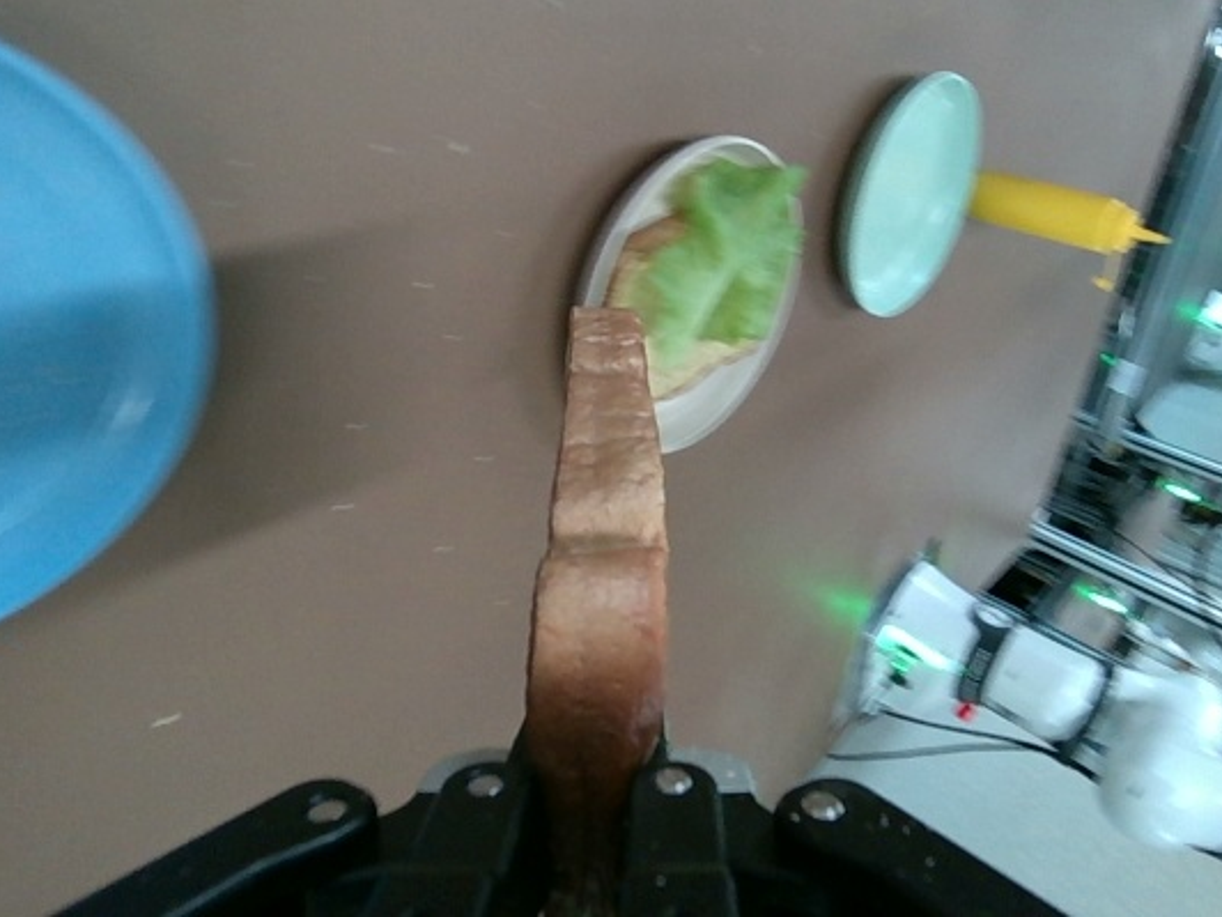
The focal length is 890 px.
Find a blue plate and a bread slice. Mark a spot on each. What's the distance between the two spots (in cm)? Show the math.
Blue plate: pixel (915, 164), depth ≈ 73.9 cm
Bread slice: pixel (598, 623), depth ≈ 12.1 cm
Gap in the image plane ≈ 30.7 cm
Depth gap = 73.9 - 12.1 = 61.8 cm
Total distance = √(gap in the image plane² + depth gap²) = √(30.7² + 61.8²) = 69.0 cm
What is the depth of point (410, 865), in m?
0.10
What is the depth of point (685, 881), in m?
0.09
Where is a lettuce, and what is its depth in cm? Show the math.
Position in the image: (717, 283)
Edges: (690, 352), (754, 165)
Apparent size = √((754 - 690)² + (352 - 165)²) = 198 px
True size ≈ 11.9 cm
Depth = focal length · true size / apparent size = 890 · 11.9 / 198 = 53.5 cm
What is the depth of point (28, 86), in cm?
24.9
